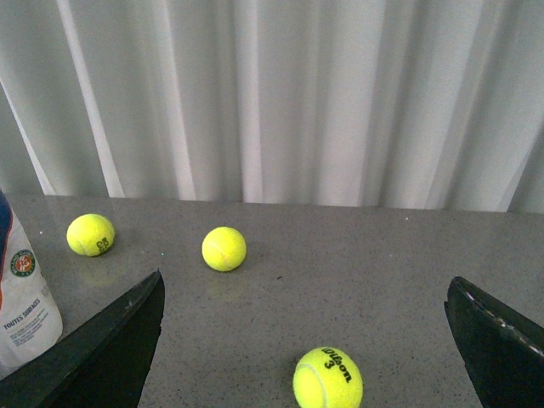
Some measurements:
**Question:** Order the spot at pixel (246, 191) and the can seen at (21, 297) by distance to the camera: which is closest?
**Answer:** the can seen at (21, 297)

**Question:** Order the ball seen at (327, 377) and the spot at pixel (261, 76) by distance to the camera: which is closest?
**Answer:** the ball seen at (327, 377)

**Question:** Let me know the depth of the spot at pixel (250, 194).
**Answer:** 71.4 cm

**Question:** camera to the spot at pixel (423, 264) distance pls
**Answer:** 54.2 cm

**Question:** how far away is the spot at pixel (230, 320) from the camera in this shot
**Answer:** 44.1 cm

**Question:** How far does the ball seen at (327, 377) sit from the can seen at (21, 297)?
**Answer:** 32.0 cm

